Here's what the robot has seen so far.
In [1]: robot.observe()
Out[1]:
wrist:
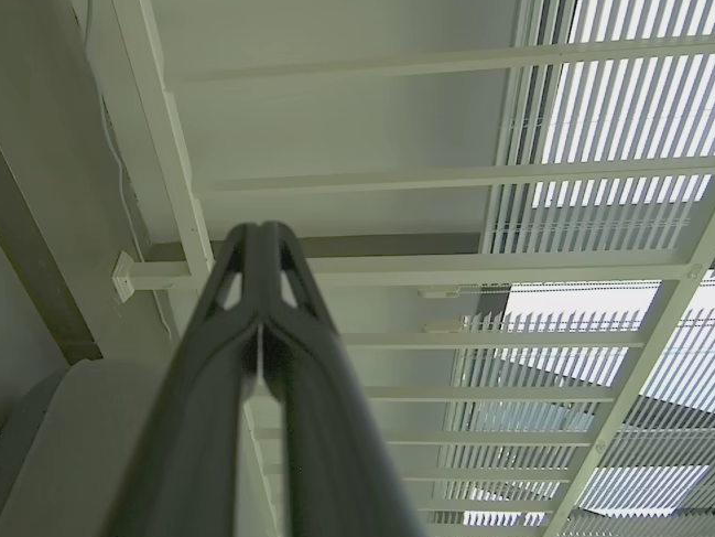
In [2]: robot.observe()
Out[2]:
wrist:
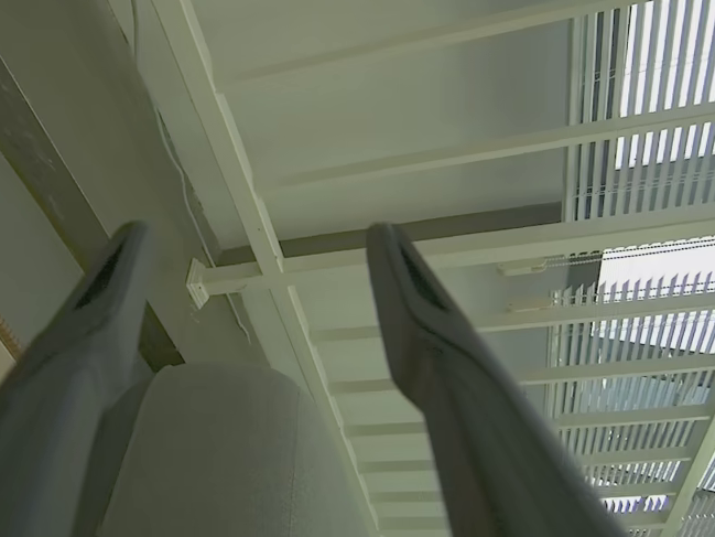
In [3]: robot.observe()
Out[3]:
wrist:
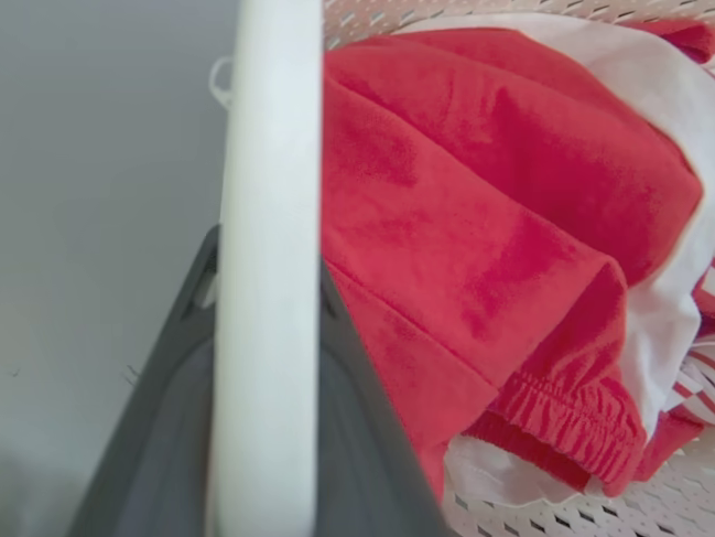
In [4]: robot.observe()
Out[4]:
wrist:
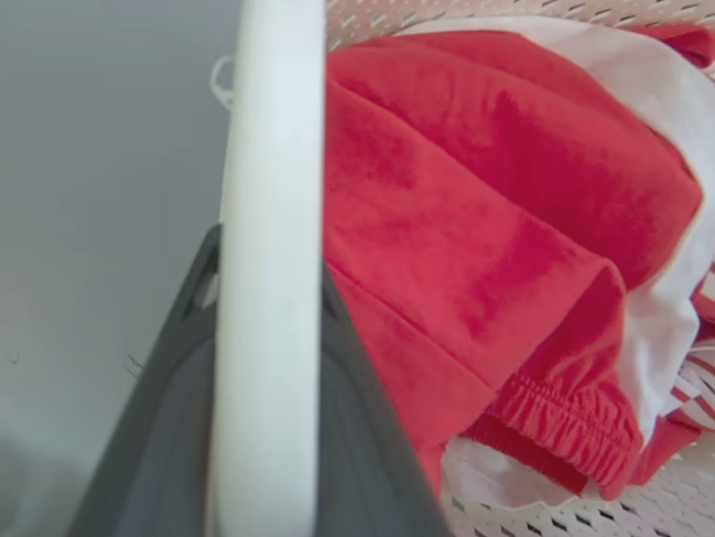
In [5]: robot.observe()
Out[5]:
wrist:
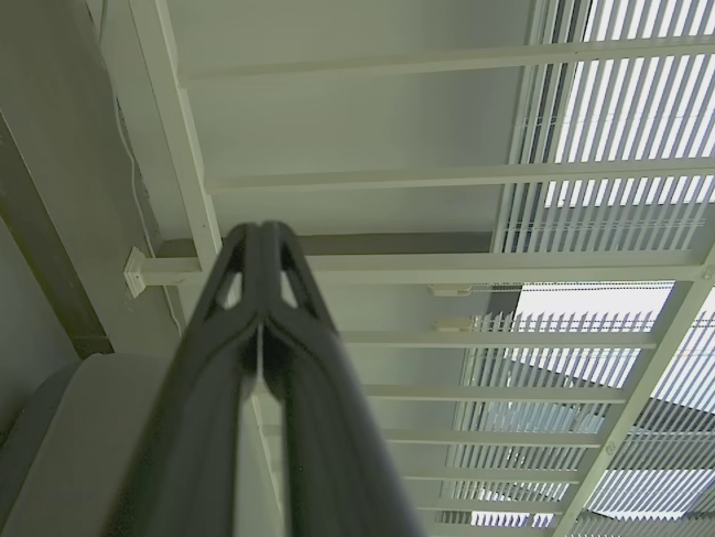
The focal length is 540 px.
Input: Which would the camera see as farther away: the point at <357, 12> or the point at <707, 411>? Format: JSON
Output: {"answer": "point at <707, 411>"}
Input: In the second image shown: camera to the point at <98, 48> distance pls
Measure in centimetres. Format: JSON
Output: {"answer_cm": 72.7}
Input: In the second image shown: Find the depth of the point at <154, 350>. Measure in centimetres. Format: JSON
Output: {"answer_cm": 88.6}
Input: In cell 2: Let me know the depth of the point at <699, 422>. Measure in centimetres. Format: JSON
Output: {"answer_cm": 134.3}
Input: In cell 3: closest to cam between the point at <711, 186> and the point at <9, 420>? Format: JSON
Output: {"answer": "point at <711, 186>"}
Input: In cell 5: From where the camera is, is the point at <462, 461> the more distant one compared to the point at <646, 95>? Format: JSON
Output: {"answer": true}
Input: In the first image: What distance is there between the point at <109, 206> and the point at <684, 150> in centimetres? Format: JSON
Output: {"answer_cm": 99.6}
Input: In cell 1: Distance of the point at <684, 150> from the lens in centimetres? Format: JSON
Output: {"answer_cm": 100.5}
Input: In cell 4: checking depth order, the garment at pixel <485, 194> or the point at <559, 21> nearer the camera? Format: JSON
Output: {"answer": "garment at pixel <485, 194>"}
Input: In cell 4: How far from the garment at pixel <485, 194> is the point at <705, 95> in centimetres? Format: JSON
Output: {"answer_cm": 7.7}
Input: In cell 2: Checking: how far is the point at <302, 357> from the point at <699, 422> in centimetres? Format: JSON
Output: {"answer_cm": 87.5}
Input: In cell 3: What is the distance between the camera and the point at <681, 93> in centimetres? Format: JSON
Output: {"answer_cm": 16.1}
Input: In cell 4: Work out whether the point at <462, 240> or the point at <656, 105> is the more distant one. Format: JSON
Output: {"answer": "point at <656, 105>"}
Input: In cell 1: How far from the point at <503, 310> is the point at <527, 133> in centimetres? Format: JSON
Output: {"answer_cm": 41.5}
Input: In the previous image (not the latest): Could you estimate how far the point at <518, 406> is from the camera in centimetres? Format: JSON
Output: {"answer_cm": 15.5}
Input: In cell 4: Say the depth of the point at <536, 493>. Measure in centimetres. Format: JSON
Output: {"answer_cm": 19.8}
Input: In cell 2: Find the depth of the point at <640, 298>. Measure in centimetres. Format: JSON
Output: {"answer_cm": 115.9}
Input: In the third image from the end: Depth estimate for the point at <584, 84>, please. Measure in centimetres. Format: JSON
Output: {"answer_cm": 15.5}
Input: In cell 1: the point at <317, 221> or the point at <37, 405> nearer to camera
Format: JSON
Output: {"answer": "point at <37, 405>"}
